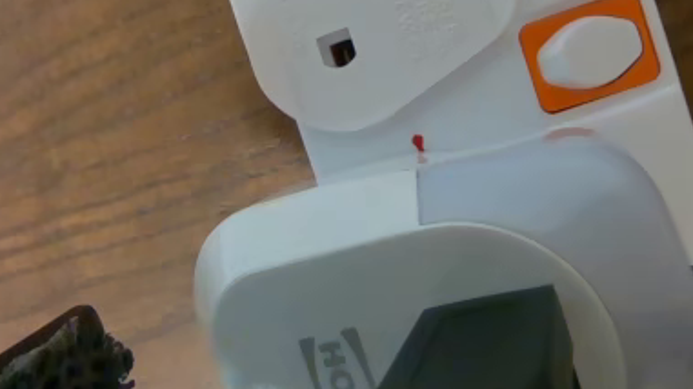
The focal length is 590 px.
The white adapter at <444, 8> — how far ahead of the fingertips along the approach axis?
~2.5 cm.

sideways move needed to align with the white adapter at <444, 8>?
1.4 cm right.

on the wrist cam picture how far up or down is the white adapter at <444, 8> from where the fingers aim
4.8 cm up.

